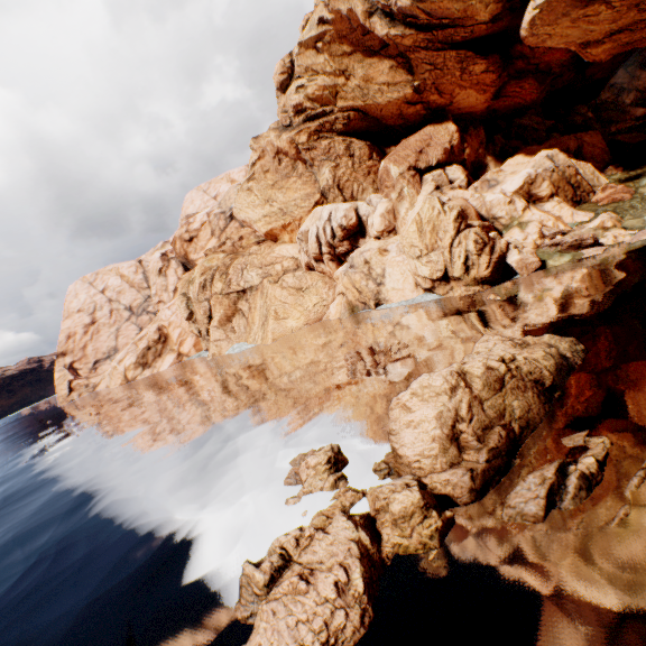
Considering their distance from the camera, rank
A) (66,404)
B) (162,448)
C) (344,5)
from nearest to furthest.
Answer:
(162,448), (344,5), (66,404)

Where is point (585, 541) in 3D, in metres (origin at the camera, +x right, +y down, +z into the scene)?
(5.13, 4.26, 7.22)

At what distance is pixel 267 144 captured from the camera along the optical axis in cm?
5174

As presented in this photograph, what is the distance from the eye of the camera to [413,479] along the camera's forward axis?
387 inches

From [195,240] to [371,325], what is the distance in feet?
181

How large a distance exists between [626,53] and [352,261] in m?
30.1

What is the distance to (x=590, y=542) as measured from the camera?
7.17 meters

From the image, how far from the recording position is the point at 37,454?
36214mm

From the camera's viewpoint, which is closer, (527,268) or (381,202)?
(527,268)

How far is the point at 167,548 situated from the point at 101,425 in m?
31.3

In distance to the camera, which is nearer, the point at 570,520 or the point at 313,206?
the point at 570,520

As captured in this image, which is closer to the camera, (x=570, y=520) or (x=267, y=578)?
(x=570, y=520)

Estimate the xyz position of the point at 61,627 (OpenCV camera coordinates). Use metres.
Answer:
(-7.83, 9.08, 10.57)

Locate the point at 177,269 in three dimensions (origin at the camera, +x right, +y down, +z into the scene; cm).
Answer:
(-3166, -1162, 7691)

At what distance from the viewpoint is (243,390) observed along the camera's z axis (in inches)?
1109

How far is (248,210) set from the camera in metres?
58.4

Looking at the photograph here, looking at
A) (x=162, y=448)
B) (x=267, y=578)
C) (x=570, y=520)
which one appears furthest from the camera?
(x=162, y=448)

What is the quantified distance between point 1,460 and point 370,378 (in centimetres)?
4746

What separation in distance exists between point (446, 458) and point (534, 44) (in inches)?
1322

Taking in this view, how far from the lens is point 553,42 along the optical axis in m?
27.6

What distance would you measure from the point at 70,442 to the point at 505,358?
1613 inches

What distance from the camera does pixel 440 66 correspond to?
33.3 meters

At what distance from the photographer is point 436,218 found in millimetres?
29390
